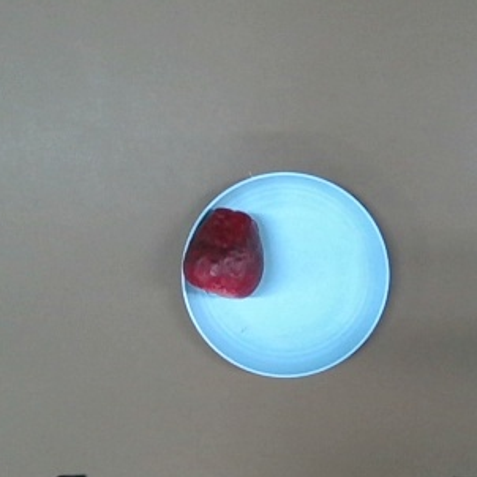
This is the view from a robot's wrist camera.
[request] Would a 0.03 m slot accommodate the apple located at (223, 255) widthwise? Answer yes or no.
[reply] no
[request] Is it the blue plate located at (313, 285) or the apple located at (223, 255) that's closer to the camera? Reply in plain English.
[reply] That would be the apple.
